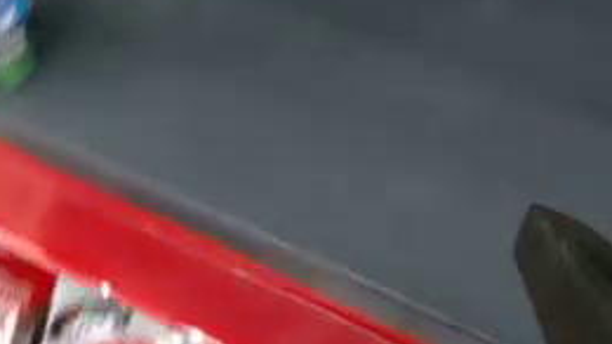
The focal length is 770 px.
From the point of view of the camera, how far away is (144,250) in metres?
0.284

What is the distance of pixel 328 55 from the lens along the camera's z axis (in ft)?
1.202

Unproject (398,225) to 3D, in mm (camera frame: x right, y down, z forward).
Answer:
(34, 21, 301)

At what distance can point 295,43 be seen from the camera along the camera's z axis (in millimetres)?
368

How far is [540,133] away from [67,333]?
1.481 feet

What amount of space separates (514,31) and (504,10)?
0.055 feet

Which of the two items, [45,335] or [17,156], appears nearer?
[17,156]

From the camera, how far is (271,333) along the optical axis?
0.912 ft

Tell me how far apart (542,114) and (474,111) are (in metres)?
0.030

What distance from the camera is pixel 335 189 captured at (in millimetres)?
308

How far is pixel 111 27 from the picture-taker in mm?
355

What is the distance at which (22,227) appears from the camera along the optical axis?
0.299 metres

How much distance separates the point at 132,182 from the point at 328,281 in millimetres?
82

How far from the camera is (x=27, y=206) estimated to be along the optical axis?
0.294m

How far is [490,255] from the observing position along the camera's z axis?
0.298m

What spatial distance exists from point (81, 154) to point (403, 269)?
12.9 cm

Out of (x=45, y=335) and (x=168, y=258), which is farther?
(x=45, y=335)

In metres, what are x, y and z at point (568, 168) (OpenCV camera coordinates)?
(0.104, 0.000, 0.340)

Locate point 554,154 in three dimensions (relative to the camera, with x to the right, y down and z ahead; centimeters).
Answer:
(9.9, -0.6, 34.5)

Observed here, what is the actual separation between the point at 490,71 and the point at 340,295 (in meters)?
0.152
